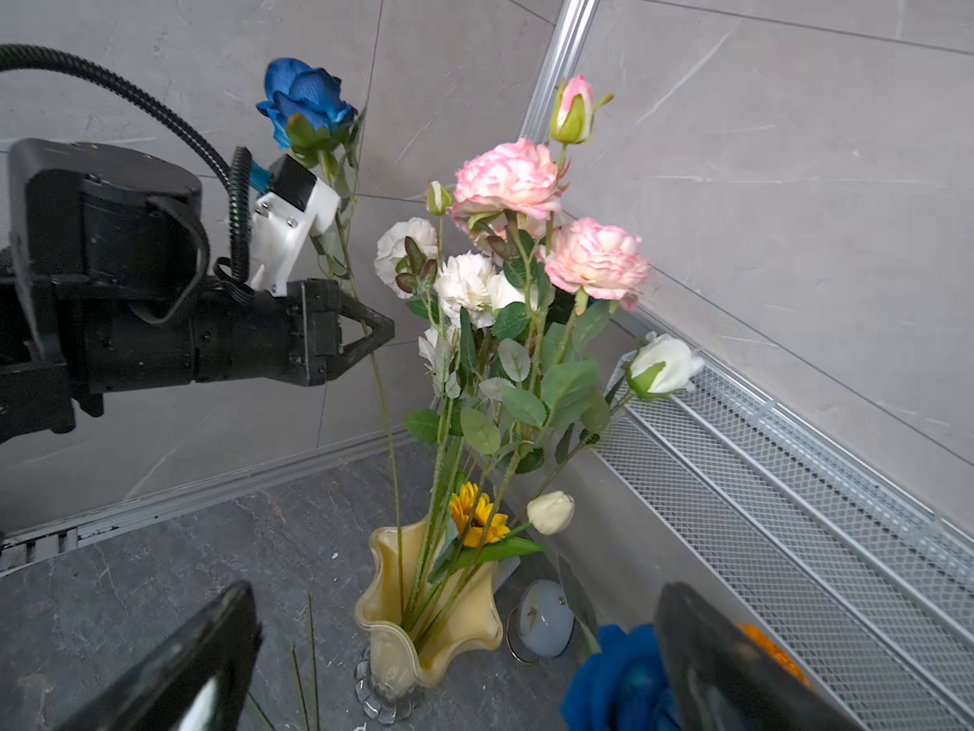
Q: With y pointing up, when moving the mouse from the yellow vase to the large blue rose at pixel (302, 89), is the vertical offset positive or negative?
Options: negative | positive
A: positive
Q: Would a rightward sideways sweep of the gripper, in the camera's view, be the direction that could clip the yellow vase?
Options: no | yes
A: no
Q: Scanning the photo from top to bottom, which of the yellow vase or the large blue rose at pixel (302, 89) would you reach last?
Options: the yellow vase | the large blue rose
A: the yellow vase
